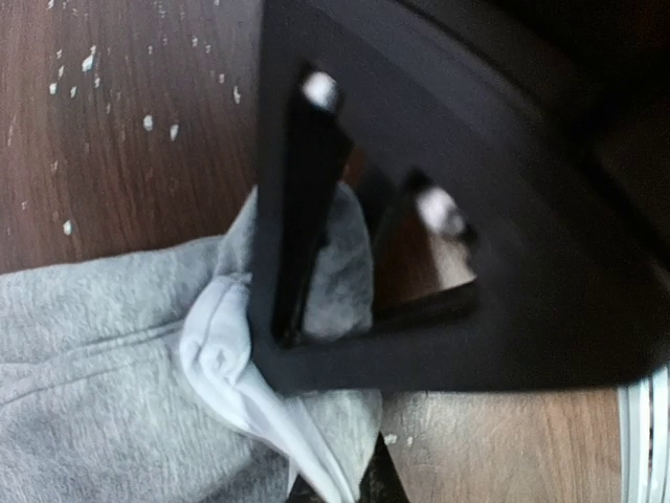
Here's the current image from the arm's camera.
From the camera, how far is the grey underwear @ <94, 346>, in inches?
About 2.9 in.
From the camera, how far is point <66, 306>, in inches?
About 3.0 in.
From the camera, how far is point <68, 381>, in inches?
About 2.7 in.
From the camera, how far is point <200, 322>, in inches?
About 3.2 in.
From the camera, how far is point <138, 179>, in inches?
About 3.7 in.
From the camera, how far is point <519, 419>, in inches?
About 4.8 in.
